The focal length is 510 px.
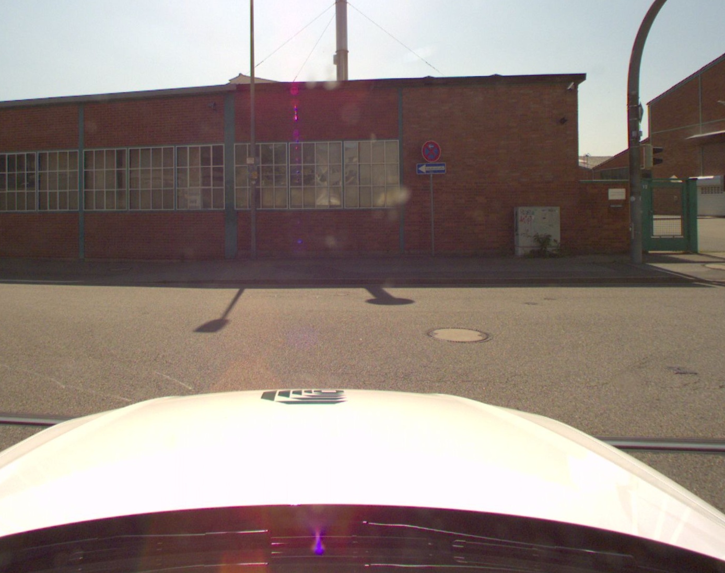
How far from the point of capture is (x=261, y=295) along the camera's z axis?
9.73 meters

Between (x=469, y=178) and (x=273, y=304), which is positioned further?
(x=469, y=178)

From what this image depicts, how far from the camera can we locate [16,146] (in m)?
15.1

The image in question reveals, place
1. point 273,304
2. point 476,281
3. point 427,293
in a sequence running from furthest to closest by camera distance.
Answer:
point 476,281 > point 427,293 > point 273,304

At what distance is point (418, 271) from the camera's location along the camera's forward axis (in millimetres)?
12412

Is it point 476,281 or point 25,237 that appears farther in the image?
point 25,237

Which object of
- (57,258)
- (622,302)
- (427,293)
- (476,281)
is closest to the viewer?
(622,302)

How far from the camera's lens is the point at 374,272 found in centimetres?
1222

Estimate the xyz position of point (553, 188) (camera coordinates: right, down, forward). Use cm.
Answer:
(534, -280, 1498)

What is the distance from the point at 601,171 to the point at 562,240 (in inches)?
1133

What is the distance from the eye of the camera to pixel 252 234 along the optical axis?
14.6m

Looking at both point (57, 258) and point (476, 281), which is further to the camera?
point (57, 258)

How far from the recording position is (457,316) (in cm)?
775

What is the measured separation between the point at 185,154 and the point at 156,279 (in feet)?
16.9

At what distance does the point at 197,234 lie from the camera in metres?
14.9

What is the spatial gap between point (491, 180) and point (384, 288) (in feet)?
20.2

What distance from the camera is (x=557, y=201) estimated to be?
593 inches

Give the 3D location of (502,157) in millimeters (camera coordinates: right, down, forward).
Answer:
(3944, -3682, 14802)

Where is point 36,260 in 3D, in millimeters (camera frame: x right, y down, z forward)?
(-10739, -736, 15543)

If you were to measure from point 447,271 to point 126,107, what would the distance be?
35.7ft

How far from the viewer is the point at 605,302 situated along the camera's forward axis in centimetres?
897

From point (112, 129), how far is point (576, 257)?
46.6ft

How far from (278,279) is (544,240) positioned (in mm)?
7640
